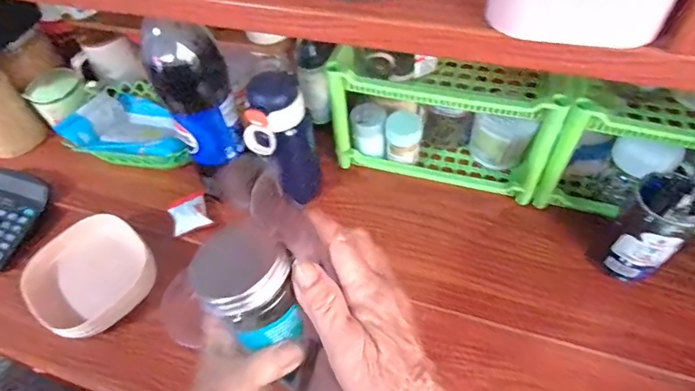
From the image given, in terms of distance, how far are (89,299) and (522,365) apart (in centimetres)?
56.7

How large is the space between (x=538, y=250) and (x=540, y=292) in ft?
0.192

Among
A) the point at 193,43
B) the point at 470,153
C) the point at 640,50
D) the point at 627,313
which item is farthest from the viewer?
the point at 470,153

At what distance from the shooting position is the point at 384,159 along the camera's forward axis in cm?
65.0

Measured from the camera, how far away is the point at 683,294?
0.521m

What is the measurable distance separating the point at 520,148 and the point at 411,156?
14.5 centimetres

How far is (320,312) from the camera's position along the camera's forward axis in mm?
243

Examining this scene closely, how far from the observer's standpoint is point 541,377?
0.532m

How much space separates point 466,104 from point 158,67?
1.154 ft

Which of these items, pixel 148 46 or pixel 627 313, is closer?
pixel 148 46

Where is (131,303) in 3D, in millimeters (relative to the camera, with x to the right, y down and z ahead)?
(-270, 135, 560)

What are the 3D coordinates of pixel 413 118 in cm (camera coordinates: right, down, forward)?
(9.1, -10.5, 61.3)

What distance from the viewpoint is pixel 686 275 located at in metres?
0.522

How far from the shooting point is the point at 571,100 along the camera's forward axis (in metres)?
0.464

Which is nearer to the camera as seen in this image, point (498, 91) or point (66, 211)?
point (498, 91)

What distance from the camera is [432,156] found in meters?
0.681

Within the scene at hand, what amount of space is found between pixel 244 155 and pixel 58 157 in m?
0.328

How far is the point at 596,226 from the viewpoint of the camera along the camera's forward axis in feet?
1.959

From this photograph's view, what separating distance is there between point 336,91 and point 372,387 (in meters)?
0.404

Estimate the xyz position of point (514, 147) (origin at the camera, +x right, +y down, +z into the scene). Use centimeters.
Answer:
(22.7, -6.5, 60.5)

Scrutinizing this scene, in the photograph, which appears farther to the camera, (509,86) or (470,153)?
(470,153)

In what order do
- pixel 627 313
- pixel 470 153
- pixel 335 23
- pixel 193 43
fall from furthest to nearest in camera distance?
pixel 470 153 > pixel 627 313 > pixel 193 43 > pixel 335 23

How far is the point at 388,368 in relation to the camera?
23.7cm
